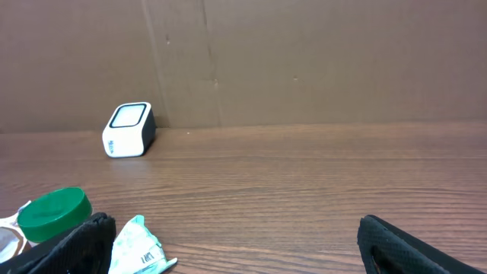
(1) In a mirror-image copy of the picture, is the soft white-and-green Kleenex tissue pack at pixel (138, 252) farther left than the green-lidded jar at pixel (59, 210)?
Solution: yes
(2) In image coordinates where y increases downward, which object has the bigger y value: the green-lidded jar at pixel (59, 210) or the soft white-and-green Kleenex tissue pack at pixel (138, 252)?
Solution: the soft white-and-green Kleenex tissue pack
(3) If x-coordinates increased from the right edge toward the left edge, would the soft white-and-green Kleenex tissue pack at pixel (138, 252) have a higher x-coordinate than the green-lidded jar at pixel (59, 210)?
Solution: no
